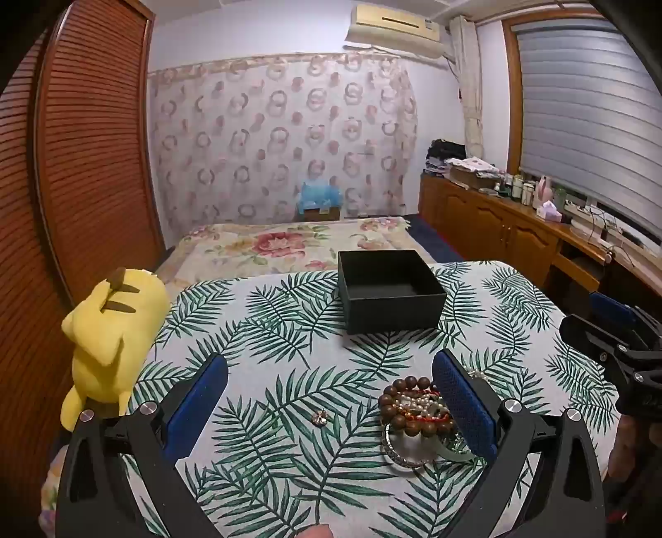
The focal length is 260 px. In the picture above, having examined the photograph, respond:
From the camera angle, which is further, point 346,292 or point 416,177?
point 416,177

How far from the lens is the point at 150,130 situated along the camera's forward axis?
1.471m

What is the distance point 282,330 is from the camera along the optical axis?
0.326 meters

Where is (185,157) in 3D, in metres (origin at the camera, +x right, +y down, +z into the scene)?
(-1.220, -1.047, 1.692)

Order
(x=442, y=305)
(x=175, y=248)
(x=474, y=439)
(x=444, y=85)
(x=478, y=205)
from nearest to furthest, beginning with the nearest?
(x=474, y=439)
(x=442, y=305)
(x=175, y=248)
(x=478, y=205)
(x=444, y=85)

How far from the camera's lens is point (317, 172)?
6.698 ft

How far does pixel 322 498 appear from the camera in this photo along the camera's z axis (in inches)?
5.87

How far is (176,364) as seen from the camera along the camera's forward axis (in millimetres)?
264

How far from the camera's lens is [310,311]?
0.358 metres

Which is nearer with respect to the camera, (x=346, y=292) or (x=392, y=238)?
(x=346, y=292)

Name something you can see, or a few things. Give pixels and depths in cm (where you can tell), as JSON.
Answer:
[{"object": "brown wooden bead bracelet", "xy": [404, 410]}, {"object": "yellow plush toy", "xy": [108, 335]}, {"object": "small loose ornament", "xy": [320, 418], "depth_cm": 21.5}]

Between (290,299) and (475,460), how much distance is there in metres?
0.323

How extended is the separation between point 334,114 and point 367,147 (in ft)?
1.352

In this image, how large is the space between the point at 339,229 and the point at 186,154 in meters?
1.498

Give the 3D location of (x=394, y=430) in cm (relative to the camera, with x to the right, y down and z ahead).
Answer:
(6.0, 13.8, 20.3)

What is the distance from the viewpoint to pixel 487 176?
1.453 m

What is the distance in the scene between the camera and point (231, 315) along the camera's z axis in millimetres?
349

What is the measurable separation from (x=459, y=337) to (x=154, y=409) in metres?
0.340
